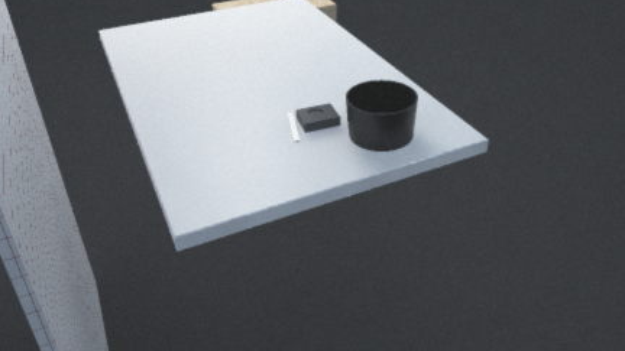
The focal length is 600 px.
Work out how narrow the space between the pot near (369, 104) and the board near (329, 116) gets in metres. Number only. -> 0.020
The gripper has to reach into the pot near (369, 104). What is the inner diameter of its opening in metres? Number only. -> 0.124
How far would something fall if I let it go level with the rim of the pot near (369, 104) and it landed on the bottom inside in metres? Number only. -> 0.074
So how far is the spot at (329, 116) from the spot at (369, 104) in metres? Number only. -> 0.082
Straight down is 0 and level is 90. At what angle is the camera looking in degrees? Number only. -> 54
